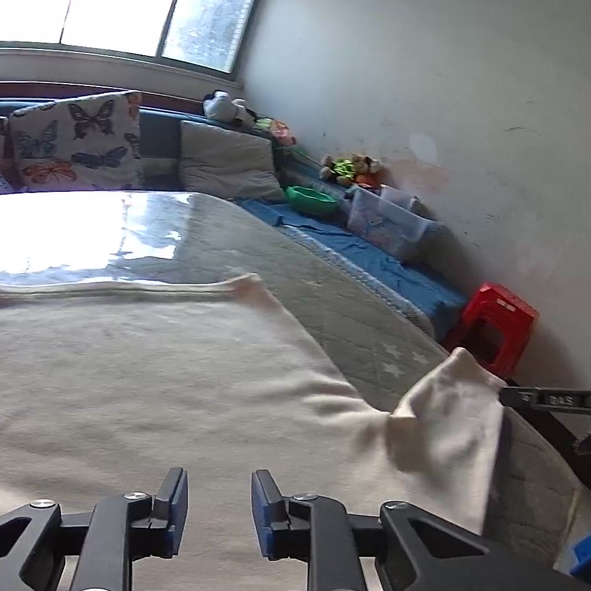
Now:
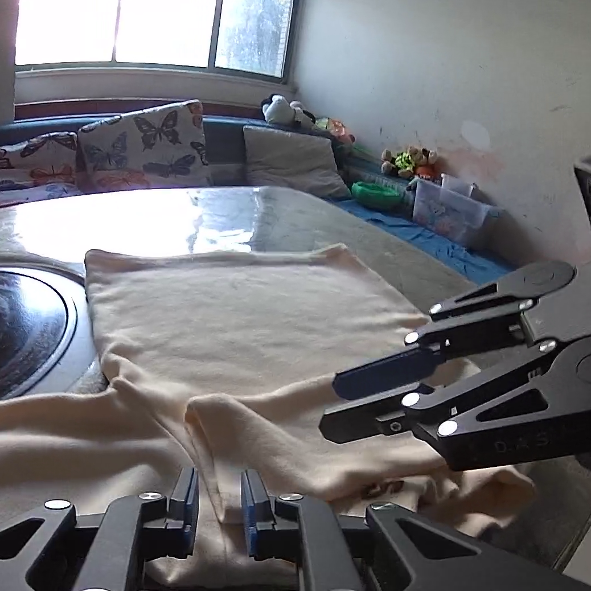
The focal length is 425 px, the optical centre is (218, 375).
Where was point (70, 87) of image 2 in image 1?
[11, 68]
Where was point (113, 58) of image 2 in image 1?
[60, 41]
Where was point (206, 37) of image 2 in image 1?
[158, 27]
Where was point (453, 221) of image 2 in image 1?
[389, 233]
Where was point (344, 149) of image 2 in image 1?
[284, 151]
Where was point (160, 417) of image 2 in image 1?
out of view
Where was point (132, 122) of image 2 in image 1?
[66, 109]
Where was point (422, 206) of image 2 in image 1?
[358, 216]
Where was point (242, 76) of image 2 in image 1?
[190, 69]
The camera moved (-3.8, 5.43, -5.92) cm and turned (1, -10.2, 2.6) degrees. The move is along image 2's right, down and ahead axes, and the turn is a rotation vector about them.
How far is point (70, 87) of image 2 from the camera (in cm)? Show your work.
In image 1: (11, 68)
Lens distortion: too large to triangulate
Estimated depth ≈ 193.4 cm
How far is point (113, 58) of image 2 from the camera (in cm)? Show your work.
In image 1: (60, 41)
Lens distortion: too large to triangulate
Estimated depth ≈ 200.5 cm
